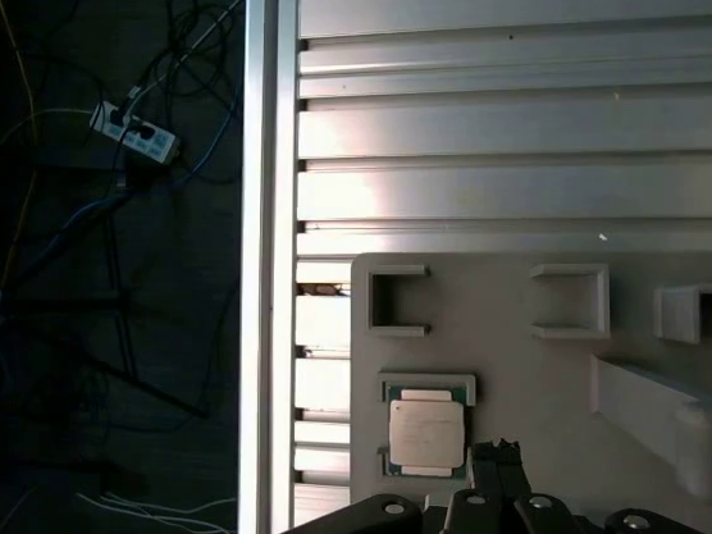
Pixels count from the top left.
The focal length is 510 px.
[request] distance from the ribbed aluminium table at (543, 154) to pixel (693, 135)? Reply in plain English.
[reply] distance from the ribbed aluminium table at (543, 154) to pixel (693, 135) is roughly 3.3 inches
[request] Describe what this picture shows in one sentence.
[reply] A black robot gripper is above a grey plastic fixture holding a computer chip on a ribbed metal table, with cables and a power strip on the dark floor to the left.
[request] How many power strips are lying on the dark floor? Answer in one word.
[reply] One
[request] Depth reading at the cpu at (427, 434)? Reply in plain English.
[reply] From where the picture was taken, the cpu at (427, 434) is about 11.2 inches away.
[request] How far off is pixel (523, 92) from whoever took this picture? Reply in plain English.
[reply] Pixel (523, 92) sits 11.9 inches from the camera.
[request] Tell me the distance between pixel (41, 100) and the cpu at (427, 434). Reply in plain English.
[reply] Pixel (41, 100) and the cpu at (427, 434) are 55.9 inches apart.
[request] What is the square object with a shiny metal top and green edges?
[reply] A computer processor (CPU)
